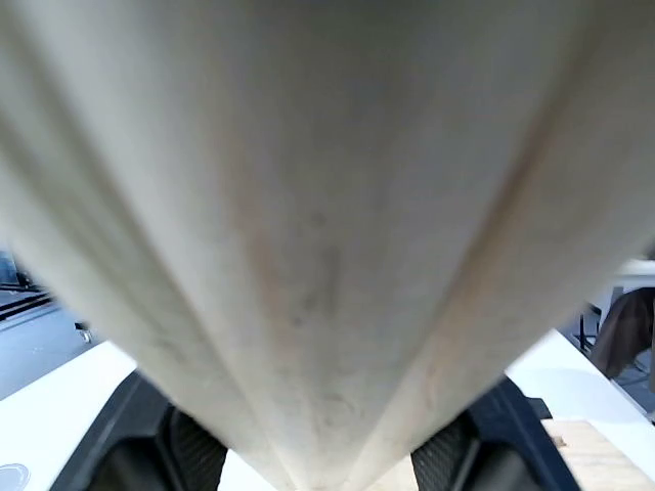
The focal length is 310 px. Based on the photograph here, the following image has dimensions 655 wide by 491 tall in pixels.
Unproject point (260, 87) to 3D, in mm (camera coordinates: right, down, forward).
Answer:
(-11, -30, 51)

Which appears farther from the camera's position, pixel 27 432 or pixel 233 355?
pixel 27 432

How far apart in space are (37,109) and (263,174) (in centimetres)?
4.4

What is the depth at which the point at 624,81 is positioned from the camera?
0.167ft

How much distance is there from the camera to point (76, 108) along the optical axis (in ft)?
0.178

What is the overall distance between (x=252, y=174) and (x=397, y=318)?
0.115 feet

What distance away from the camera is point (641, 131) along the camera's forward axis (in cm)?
5.1

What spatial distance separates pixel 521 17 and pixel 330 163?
37 millimetres

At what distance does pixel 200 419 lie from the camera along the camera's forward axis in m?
0.060

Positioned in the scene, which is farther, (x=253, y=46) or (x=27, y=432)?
(x=27, y=432)

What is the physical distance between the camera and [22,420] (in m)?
0.321

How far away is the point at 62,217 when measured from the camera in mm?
57

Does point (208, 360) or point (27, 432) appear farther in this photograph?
point (27, 432)

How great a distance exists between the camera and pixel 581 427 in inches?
11.31

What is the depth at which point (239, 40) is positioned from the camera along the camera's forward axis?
1.98 inches

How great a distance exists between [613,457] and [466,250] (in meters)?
0.335

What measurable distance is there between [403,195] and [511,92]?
23mm

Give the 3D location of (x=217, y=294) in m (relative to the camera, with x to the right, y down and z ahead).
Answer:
(-0.020, 0.005, 0.056)

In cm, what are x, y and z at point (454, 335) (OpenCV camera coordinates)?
(2.2, 1.1, 5.3)

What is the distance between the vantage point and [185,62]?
0.052 metres

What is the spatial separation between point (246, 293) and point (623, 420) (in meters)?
0.415
